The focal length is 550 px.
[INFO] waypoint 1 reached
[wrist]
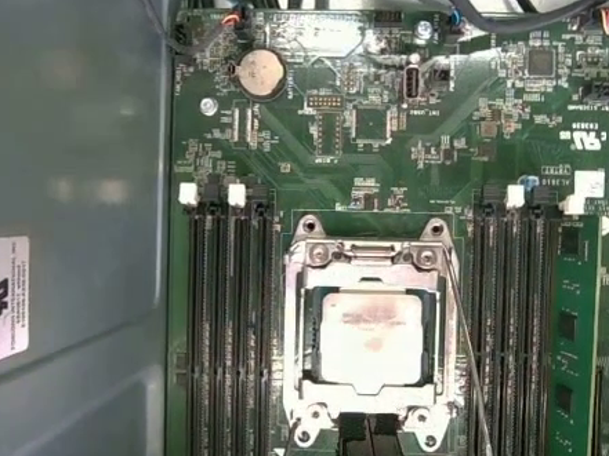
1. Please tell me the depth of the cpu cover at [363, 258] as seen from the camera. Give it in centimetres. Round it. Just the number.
23
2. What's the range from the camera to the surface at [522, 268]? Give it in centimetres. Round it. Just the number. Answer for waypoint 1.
23
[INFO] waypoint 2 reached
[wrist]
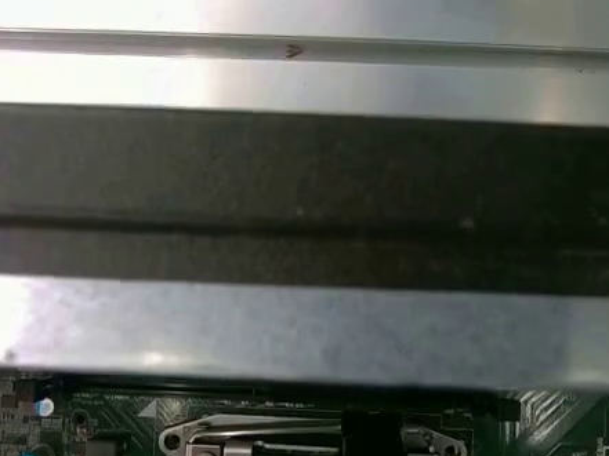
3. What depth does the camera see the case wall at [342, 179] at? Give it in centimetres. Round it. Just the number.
4
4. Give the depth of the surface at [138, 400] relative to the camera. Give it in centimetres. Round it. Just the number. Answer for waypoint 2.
19
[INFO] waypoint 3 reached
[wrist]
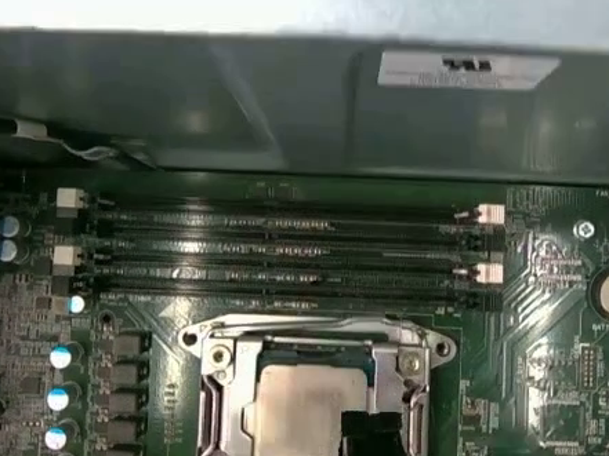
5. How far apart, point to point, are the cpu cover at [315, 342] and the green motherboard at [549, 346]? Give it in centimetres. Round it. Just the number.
9
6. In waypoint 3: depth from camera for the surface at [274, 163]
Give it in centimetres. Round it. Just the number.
20
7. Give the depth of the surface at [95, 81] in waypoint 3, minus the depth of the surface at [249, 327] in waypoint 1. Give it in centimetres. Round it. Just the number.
-12
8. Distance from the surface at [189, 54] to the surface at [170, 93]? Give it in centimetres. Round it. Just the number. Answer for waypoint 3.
3
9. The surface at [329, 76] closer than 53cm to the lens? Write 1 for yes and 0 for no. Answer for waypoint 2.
1
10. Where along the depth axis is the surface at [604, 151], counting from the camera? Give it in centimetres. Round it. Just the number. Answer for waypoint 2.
3
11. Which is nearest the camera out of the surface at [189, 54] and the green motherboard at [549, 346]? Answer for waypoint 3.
surface at [189, 54]
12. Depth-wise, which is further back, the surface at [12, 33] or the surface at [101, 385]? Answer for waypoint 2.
surface at [12, 33]
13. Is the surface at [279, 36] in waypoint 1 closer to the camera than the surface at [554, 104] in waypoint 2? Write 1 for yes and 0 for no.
0
